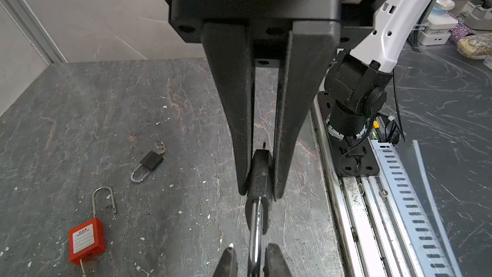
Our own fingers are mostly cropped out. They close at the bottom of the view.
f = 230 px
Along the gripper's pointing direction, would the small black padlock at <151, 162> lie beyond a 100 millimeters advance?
yes
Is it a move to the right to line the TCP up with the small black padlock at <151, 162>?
no
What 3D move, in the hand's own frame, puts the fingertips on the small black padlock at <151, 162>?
176 millimeters to the left / 144 millimeters down / 290 millimeters forward
